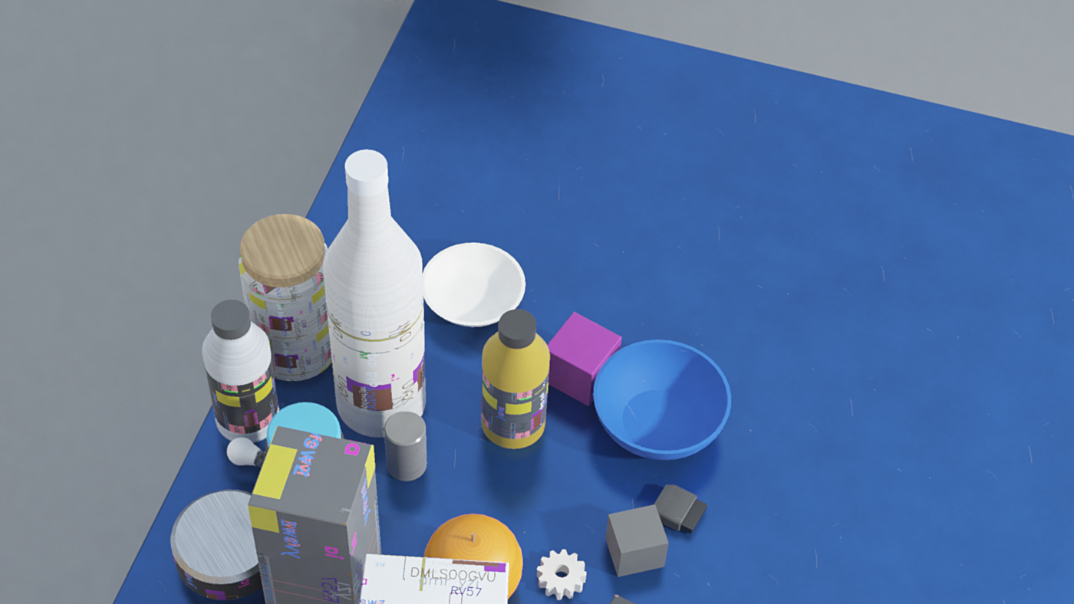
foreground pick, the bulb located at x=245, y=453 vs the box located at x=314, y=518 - the box
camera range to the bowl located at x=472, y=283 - 1.61 m
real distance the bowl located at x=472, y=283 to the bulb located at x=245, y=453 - 0.27 m
